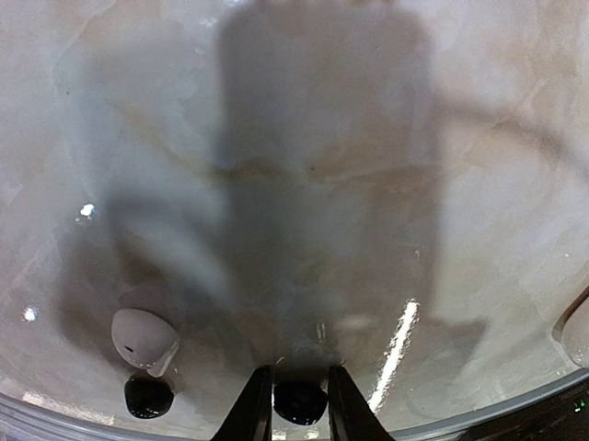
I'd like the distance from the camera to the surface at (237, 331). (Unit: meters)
about 0.080 m
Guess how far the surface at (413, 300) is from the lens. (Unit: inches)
about 3.0 in
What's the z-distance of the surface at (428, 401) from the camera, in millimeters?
about 115 mm
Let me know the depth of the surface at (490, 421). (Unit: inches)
about 5.8 in
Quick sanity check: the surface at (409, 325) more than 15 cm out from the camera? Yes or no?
no
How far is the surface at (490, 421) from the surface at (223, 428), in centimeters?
about 18.9 cm
